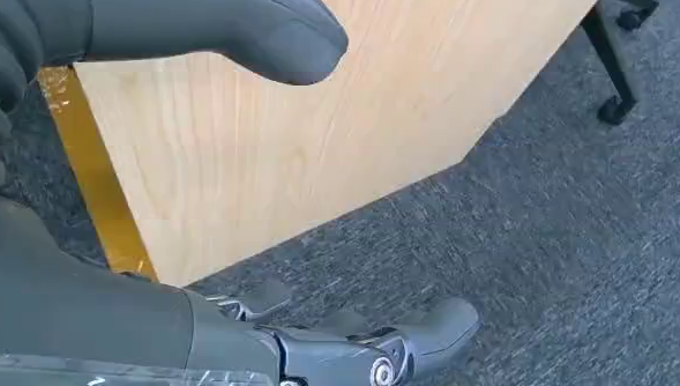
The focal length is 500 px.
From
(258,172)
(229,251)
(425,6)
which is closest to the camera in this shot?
(425,6)

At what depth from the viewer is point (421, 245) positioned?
37.00 inches

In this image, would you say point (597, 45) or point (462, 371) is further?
point (597, 45)

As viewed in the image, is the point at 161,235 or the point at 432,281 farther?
the point at 432,281

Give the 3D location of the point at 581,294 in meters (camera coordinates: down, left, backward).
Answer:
(0.200, -0.478, -0.983)

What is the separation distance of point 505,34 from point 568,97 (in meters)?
0.71

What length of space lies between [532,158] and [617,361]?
1.439 feet

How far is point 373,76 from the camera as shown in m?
0.54

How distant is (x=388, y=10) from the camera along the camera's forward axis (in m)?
0.44

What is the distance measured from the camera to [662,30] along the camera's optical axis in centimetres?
146.2

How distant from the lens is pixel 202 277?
812mm

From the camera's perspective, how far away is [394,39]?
1.613 feet

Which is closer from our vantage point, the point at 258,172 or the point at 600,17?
the point at 258,172

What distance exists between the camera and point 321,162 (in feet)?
2.18

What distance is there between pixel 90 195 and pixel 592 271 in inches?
38.19

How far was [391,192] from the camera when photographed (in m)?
0.97

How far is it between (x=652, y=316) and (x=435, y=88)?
0.73 m

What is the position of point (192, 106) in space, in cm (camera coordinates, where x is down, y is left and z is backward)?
(-7.2, 12.4, -42.0)

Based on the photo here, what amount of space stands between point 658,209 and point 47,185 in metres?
1.26

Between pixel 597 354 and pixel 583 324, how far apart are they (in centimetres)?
5.8

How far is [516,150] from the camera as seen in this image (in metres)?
1.10

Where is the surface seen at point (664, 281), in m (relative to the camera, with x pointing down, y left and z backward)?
(0.188, -0.691, -1.050)

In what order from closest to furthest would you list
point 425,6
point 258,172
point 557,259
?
1. point 425,6
2. point 258,172
3. point 557,259
